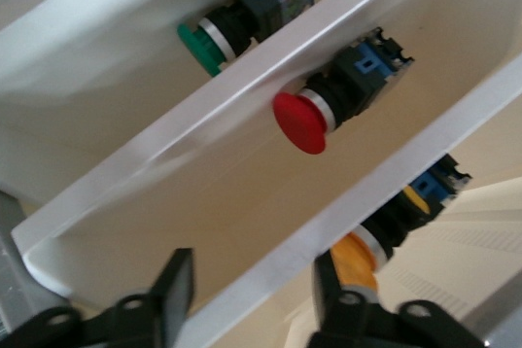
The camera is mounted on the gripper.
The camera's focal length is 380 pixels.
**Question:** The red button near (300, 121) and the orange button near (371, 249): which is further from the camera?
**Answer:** red button

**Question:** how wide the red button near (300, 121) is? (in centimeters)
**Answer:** 3.6

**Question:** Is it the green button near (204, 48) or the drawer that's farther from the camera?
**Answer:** drawer

